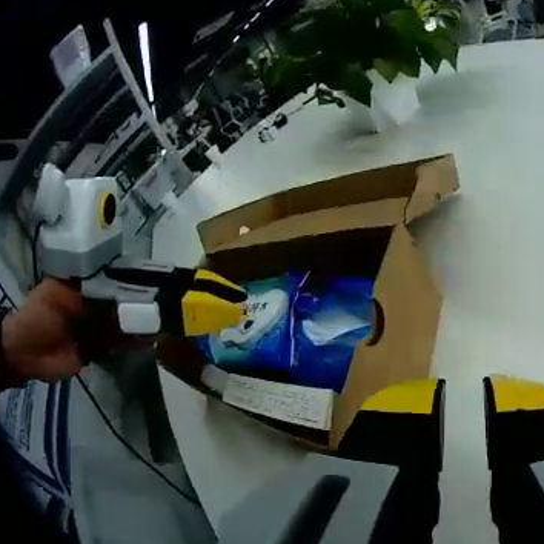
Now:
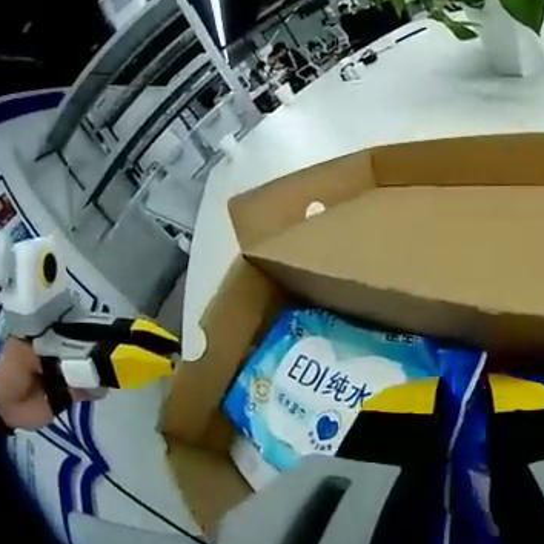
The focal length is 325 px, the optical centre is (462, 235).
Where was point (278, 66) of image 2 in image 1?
[204, 123]
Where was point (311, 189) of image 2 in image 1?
[241, 219]
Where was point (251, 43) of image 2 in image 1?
[178, 99]
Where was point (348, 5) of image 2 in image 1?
[267, 58]
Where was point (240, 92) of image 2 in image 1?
[171, 151]
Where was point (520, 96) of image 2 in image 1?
[372, 146]
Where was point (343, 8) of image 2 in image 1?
[263, 61]
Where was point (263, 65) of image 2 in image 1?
[190, 122]
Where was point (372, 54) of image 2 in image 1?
[283, 117]
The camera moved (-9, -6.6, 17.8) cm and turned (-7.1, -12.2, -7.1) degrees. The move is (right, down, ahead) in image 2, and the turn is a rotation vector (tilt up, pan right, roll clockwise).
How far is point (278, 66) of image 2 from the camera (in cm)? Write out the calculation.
Match in image 1: (204, 123)
Lens distortion: too large to triangulate
Estimated depth ≈ 411.2 cm
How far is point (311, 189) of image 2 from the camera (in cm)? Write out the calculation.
Match in image 1: (241, 219)
Lens distortion: too large to triangulate
Estimated depth ≈ 23.4 cm
